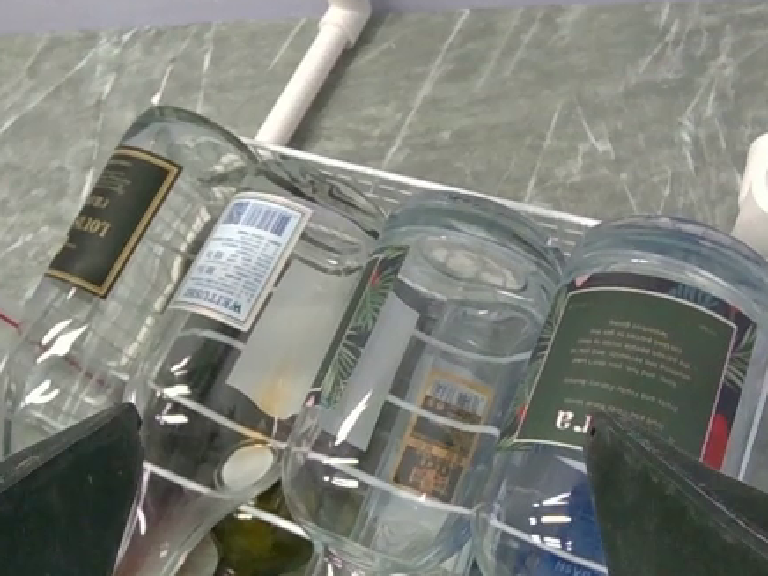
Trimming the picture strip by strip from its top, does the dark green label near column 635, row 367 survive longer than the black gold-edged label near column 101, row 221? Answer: Yes.
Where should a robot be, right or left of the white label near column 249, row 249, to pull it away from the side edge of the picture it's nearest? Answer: Right.
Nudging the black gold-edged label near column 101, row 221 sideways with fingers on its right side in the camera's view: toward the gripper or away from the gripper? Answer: Away from the gripper.
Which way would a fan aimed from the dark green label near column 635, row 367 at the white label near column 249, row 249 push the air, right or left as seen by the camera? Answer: Left.
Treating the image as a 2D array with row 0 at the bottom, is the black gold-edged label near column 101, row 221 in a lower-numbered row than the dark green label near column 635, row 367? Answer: No.
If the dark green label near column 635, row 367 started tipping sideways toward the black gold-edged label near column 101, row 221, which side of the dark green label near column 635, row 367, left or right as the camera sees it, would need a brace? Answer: Left.
